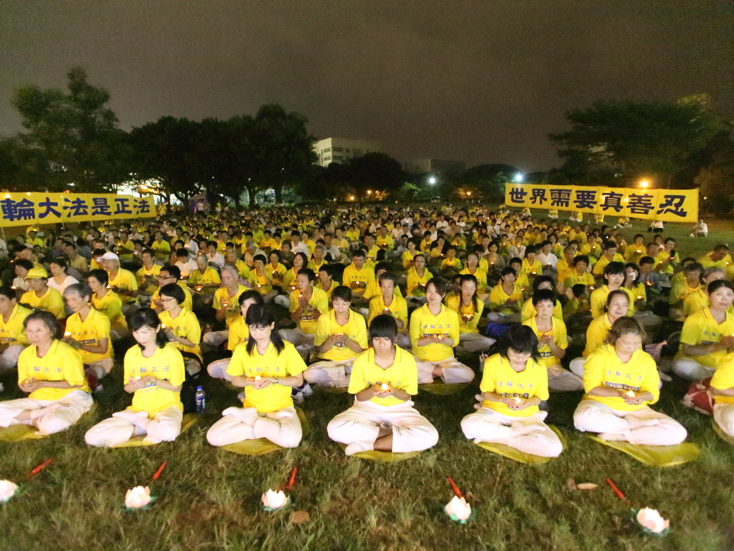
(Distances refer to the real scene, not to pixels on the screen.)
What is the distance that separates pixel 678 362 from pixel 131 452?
6.20 metres

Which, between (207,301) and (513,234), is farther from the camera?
(513,234)

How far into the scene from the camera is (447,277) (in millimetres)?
10750

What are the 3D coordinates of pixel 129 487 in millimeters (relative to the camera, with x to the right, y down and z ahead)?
(-1968, 1758, 3469)

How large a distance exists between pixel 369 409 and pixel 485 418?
111 centimetres

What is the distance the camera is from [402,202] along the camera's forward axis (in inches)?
2068

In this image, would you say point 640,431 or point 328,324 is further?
point 328,324

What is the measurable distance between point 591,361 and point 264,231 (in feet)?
43.9

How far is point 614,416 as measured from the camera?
4.04 m

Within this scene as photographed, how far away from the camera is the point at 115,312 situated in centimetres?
650

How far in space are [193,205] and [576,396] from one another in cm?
3268

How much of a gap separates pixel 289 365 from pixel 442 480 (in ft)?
5.73

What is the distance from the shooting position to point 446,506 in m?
3.21

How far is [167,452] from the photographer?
389 centimetres

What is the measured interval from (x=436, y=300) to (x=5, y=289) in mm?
5510

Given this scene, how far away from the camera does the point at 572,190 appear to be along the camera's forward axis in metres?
21.6

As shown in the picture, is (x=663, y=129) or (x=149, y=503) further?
(x=663, y=129)

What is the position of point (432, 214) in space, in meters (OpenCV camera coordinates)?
(3.83, -3.57, 24.98)

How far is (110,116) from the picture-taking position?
84.0 feet

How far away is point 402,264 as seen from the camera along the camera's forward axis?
1279 centimetres

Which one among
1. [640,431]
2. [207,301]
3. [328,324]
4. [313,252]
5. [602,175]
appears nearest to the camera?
[640,431]

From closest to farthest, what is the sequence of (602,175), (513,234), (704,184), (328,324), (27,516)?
1. (27,516)
2. (328,324)
3. (513,234)
4. (704,184)
5. (602,175)

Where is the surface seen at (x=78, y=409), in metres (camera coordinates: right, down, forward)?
(-2.96, 1.37, 4.29)
